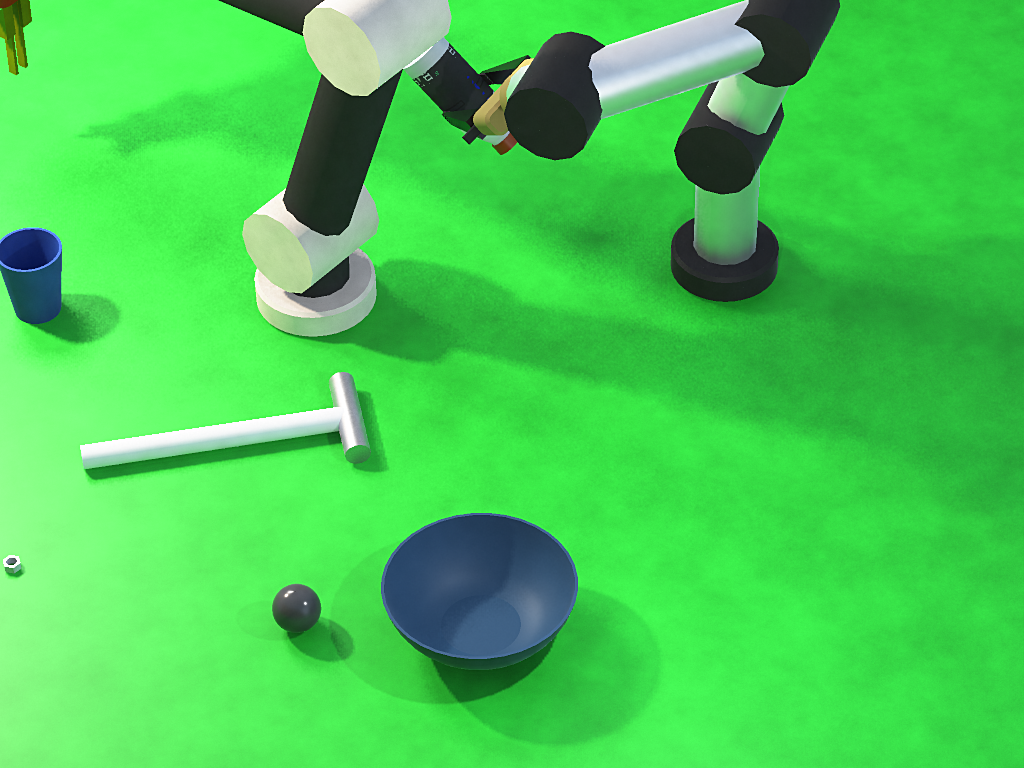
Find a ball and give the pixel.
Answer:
(296, 608)

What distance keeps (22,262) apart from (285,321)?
295 mm

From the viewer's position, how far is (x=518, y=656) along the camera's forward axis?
2947mm

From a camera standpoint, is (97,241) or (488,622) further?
(97,241)

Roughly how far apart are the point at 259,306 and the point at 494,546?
454 mm

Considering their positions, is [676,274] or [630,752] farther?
[676,274]

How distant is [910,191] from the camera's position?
3502 mm

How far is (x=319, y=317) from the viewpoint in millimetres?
3324

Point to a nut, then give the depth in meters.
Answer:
(12, 567), 3.101 meters

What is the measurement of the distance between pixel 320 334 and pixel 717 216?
1.446ft

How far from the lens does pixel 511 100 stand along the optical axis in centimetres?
309.5

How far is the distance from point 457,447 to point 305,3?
49.1cm

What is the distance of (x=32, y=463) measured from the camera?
3.217 meters

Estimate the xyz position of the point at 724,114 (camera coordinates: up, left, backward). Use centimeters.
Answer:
(27.8, -21.9, -322.6)

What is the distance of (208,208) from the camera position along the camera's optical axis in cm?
350.2

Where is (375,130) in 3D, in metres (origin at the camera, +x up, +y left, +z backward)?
(0.254, 0.137, -3.139)

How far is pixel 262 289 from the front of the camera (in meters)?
3.351

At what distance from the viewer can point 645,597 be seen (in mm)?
3069

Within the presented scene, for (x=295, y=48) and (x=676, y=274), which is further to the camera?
(x=295, y=48)
